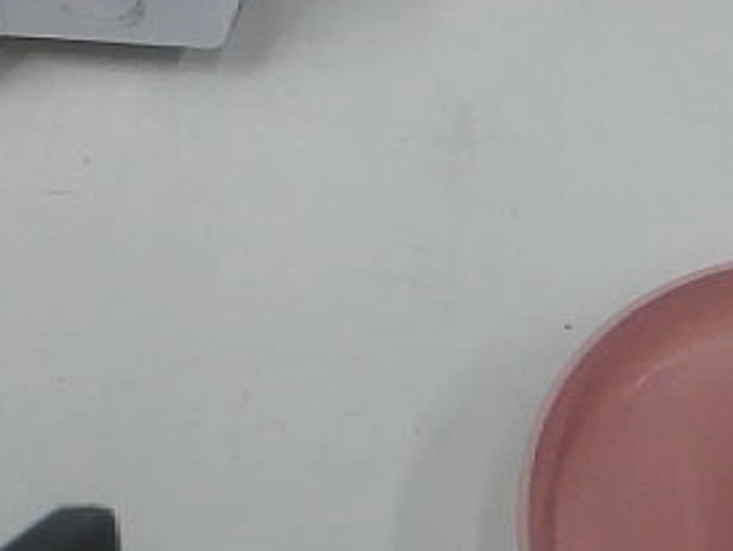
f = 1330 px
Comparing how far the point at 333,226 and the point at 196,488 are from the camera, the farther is the point at 333,226.
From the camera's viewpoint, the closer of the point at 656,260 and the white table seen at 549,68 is the point at 656,260.
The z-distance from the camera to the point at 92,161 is 510 mm.
